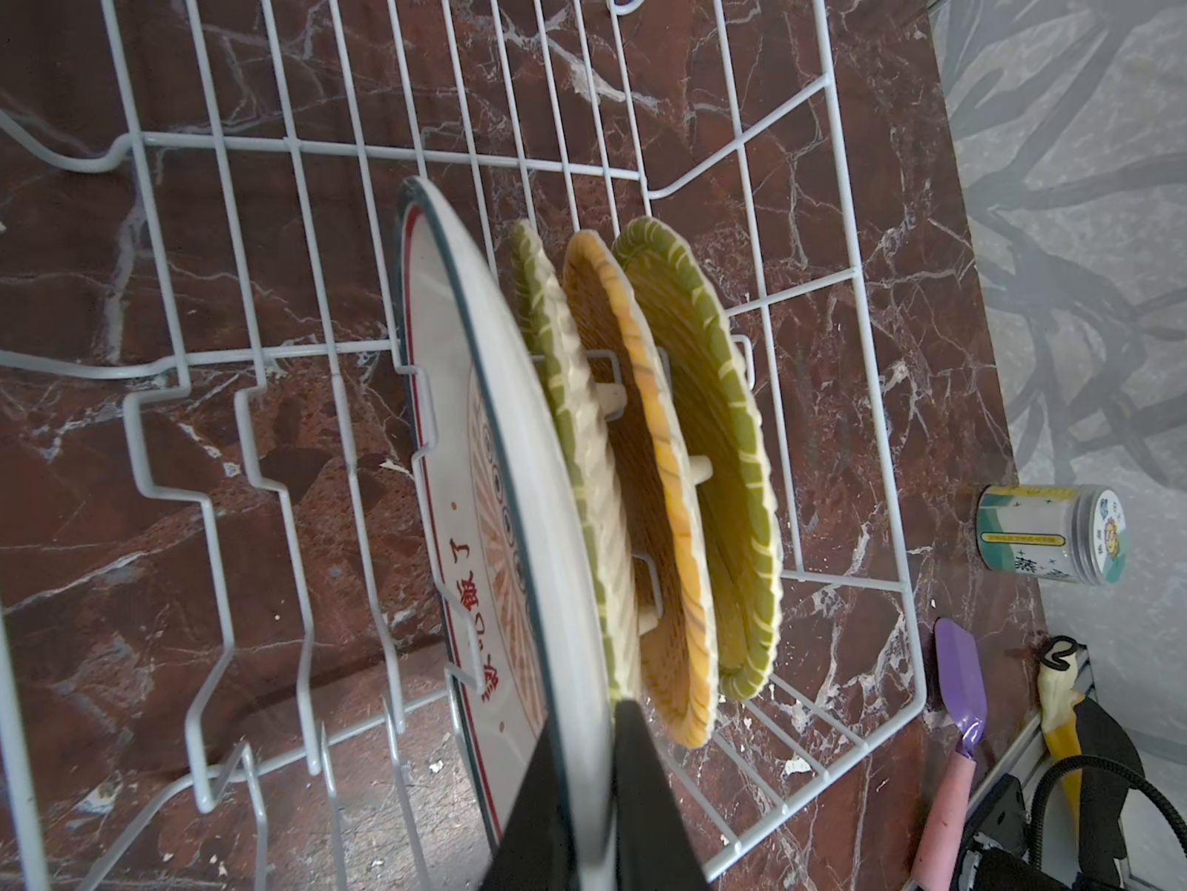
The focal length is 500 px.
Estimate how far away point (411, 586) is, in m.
0.242
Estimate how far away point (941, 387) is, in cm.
48.1
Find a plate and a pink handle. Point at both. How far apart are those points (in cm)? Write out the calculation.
Plate: at (714, 403), depth ≈ 14.4 cm
Pink handle: at (937, 855), depth ≈ 40.2 cm
Difference across the image ≈ 40.1 cm
Depth difference = 40.2 − 14.4 = 25.8 cm
Straight-line distance = √(difference across the image² + depth difference²) = √(40.1² + 25.8²) = 47.7 cm
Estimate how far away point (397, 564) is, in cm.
23.9
